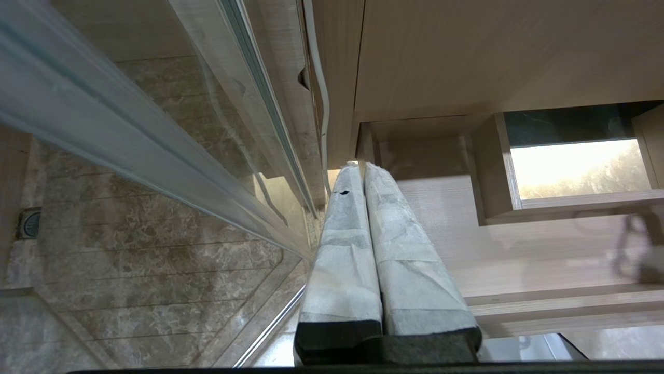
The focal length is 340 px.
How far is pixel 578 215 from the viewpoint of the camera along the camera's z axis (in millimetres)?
684

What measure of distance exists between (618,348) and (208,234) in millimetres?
1120

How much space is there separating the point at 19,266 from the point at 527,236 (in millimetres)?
1271

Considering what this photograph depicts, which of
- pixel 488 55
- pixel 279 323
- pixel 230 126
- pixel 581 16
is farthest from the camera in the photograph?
pixel 230 126

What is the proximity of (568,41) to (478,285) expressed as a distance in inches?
17.97

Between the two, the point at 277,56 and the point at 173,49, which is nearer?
the point at 277,56

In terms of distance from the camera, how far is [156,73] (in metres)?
1.038

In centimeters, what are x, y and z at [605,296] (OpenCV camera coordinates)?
(49.5, 18.5, 58.7)

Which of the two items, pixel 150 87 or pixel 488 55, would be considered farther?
pixel 150 87

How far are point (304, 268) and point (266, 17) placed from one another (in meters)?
0.725

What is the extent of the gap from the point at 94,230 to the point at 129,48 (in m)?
0.538

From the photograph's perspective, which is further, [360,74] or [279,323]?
[279,323]

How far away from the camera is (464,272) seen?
2.179ft

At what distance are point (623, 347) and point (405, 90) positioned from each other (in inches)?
37.40

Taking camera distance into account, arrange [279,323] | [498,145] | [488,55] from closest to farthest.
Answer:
1. [488,55]
2. [498,145]
3. [279,323]

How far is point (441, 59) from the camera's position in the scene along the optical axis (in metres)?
0.383

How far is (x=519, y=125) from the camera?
764 millimetres

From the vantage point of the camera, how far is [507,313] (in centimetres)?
54.4

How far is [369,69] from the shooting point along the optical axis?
0.396 m

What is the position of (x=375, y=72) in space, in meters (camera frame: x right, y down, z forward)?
(0.059, -0.144, 0.402)

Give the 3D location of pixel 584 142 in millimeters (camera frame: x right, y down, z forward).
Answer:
(585, -113, 748)

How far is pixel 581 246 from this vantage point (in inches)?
26.56

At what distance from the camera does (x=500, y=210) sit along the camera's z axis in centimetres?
62.6
